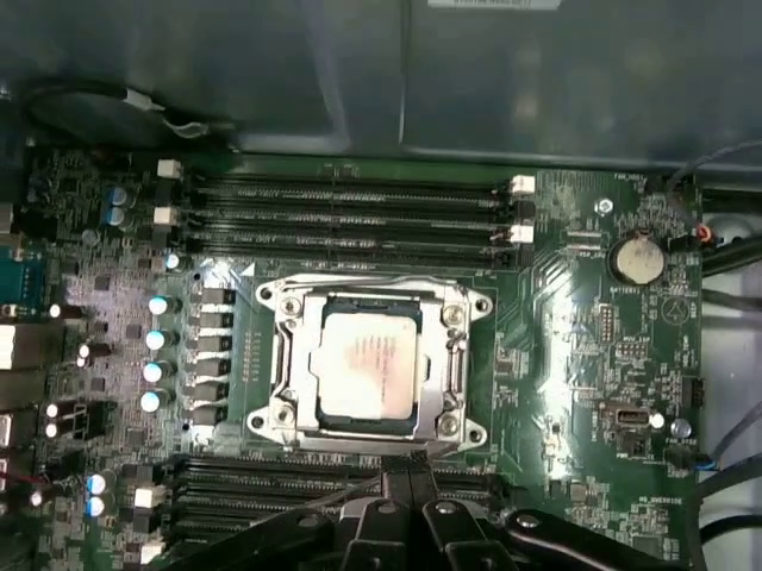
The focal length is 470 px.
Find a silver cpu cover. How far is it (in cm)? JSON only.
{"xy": [369, 380], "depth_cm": 19.7}
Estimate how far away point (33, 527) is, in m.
0.204
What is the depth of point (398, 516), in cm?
10.5
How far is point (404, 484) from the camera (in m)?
0.134
